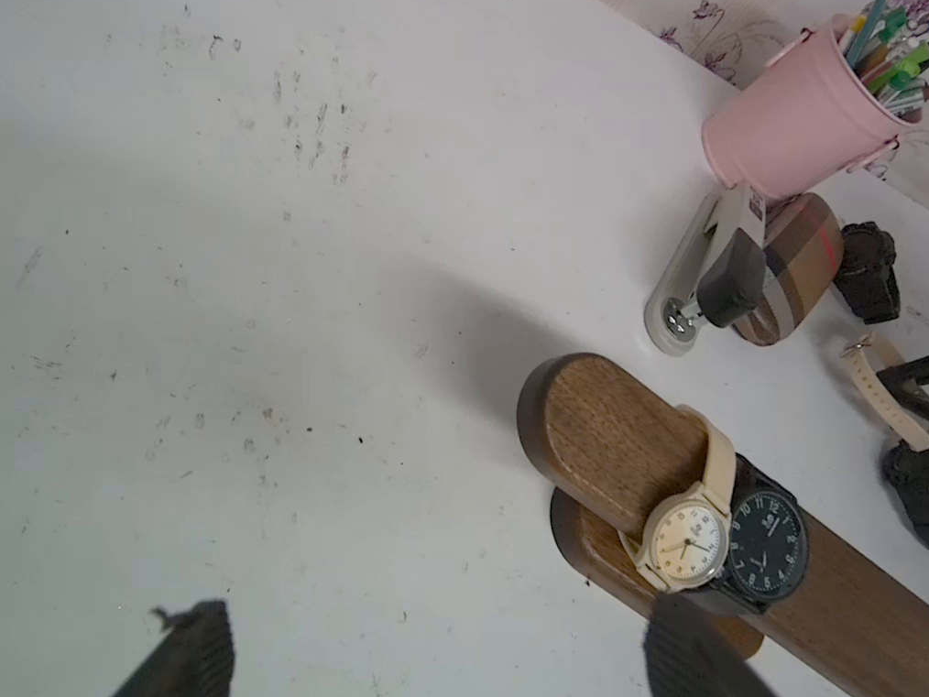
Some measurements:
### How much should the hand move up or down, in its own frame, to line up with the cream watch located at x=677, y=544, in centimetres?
9.9 cm down

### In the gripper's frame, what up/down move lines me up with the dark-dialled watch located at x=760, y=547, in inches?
4.3 in down

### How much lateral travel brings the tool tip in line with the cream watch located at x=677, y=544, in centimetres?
8.7 cm right

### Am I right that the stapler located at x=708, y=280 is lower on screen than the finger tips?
no

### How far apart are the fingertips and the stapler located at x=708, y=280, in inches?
12.5 in

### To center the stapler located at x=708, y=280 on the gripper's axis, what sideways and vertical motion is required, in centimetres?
15.7 cm right, 7.7 cm down

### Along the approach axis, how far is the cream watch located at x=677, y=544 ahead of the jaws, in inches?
4.0 in

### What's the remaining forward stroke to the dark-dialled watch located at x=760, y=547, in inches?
4.3 in

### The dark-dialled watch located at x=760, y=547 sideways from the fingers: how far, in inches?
4.9 in right

